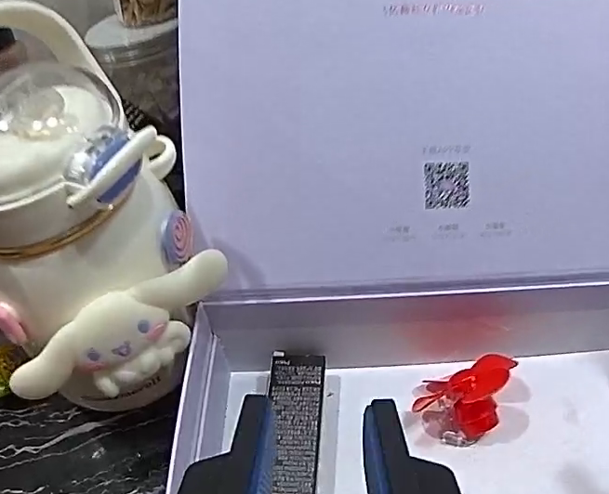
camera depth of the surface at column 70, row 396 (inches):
9.8
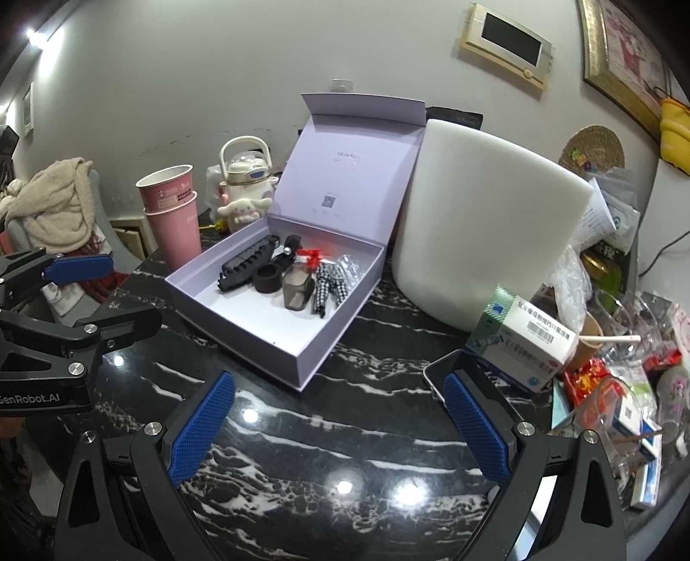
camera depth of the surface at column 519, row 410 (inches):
9.4
